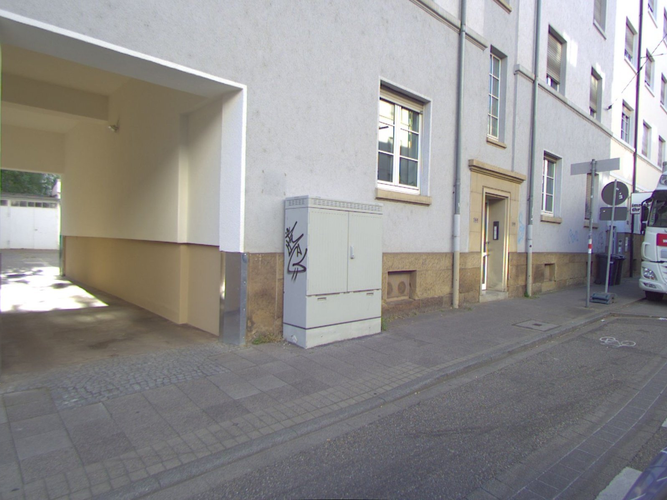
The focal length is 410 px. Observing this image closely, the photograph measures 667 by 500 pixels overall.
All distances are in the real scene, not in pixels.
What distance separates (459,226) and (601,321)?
10.5 feet

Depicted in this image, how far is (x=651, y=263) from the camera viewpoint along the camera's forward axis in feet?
34.8

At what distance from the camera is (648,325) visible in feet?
24.6

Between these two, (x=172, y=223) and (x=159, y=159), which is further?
(x=159, y=159)

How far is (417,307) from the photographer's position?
296 inches

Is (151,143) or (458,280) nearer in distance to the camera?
(151,143)

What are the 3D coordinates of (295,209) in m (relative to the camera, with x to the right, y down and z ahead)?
(-0.48, -0.50, 5.35)

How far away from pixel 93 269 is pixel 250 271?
7094 millimetres

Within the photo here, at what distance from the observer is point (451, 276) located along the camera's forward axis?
323 inches

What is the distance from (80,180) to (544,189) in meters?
12.6

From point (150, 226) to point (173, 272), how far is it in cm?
113

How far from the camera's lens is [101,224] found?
950cm

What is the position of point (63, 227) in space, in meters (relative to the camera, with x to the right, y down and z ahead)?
(-8.14, -0.66, 12.67)

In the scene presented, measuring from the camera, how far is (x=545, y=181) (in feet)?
37.0

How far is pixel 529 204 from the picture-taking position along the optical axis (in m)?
10.6

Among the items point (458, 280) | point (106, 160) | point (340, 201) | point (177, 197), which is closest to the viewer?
point (340, 201)

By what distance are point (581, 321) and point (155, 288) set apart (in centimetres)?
752

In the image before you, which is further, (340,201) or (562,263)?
(562,263)

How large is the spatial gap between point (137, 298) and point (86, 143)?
16.2 ft

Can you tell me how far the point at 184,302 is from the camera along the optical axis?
6.41 m

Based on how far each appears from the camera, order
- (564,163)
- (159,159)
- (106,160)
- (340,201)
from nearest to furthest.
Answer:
1. (340,201)
2. (159,159)
3. (106,160)
4. (564,163)

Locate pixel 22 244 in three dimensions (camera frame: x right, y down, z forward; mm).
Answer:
(-17940, -318, 24293)

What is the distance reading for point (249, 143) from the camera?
202 inches
